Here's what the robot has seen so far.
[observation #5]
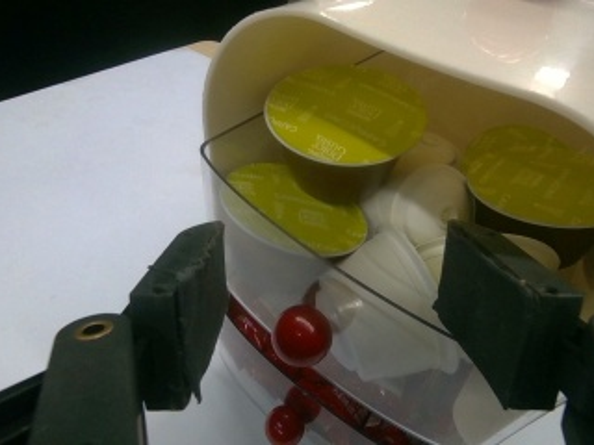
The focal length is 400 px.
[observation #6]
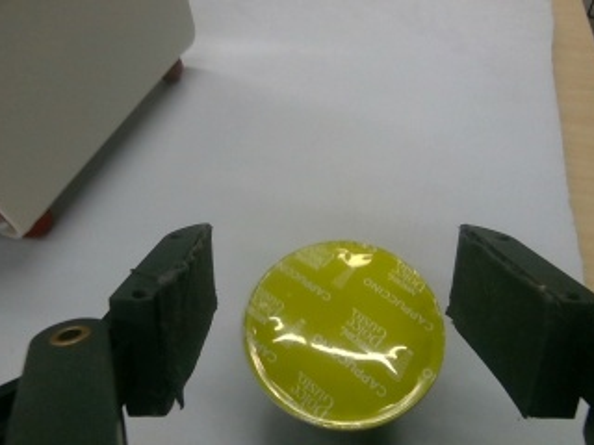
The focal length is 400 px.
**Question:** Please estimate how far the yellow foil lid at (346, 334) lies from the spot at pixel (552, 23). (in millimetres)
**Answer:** About 293 millimeters.

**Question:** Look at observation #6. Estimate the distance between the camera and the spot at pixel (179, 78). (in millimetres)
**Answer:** About 248 millimeters.

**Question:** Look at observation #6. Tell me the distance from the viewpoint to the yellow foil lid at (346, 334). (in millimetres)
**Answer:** About 104 millimeters.

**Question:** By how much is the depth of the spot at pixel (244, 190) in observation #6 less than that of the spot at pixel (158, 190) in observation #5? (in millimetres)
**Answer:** 164 millimeters.

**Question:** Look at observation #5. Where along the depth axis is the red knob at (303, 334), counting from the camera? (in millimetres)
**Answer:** About 92 millimeters.

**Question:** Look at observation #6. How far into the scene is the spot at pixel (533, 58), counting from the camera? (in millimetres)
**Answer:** About 252 millimeters.

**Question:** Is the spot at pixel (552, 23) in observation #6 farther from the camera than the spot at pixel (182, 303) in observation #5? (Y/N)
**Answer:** Y.

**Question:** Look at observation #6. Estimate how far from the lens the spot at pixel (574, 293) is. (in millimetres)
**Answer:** About 68 millimeters.

